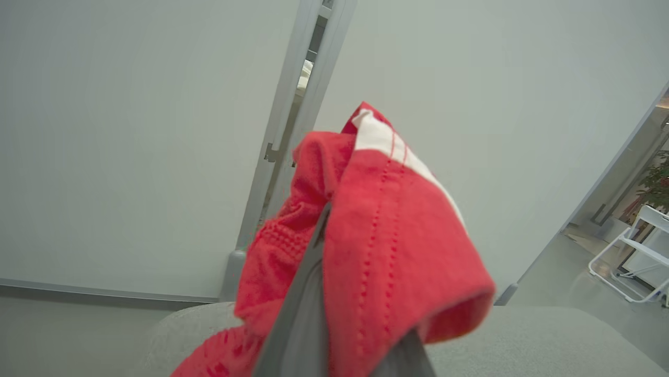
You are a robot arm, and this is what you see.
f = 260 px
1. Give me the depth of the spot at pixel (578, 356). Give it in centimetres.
44.5
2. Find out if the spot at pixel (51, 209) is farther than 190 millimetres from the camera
Yes.
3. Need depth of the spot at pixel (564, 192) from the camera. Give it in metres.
0.773
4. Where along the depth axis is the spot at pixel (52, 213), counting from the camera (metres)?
0.458
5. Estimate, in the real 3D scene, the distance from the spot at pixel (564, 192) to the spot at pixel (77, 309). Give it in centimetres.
133.0
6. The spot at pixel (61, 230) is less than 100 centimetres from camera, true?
Yes.
